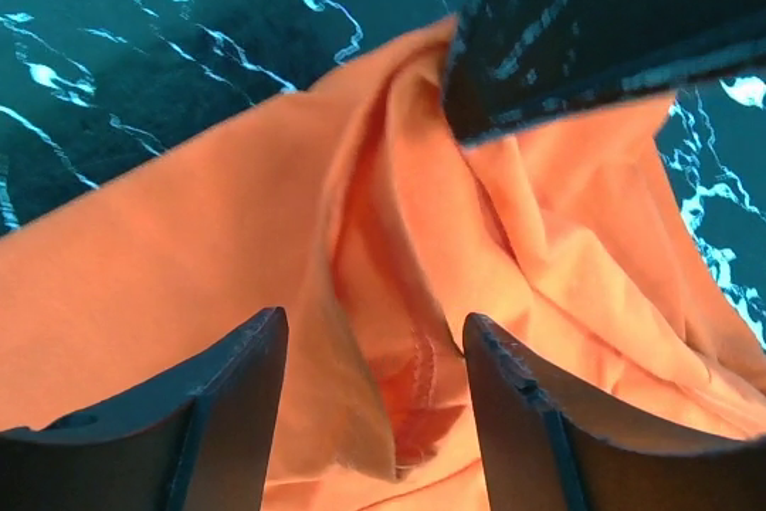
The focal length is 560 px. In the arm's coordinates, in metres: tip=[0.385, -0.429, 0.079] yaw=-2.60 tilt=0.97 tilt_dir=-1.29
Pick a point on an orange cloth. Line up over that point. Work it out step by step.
Orange cloth: at (483, 234)
Where the gripper would land: (357, 326)
Gap right in the image ≈ 0.037 m
Gap up in the image ≈ 0.028 m
Image right, in the arm's axes = (cos(yaw), sin(yaw)) = (cos(-2.60), sin(-2.60)) = (-0.857, -0.516)
Image up, in the arm's axes = (-sin(yaw), cos(yaw)) = (0.516, -0.857)
Move = gap right * image right + gap up * image up = 0.037 * (-0.857, -0.516) + 0.028 * (0.516, -0.857) = (-0.017, -0.043) m
New position = tip + move = (0.385, -0.429) + (-0.017, -0.043) = (0.368, -0.472) m
Distance to move = sqrt((-0.017)^2 + (-0.043)^2) = 0.046 m
Lined up before the move (within 0.02 m)? 0.046 >= 0.02, so no
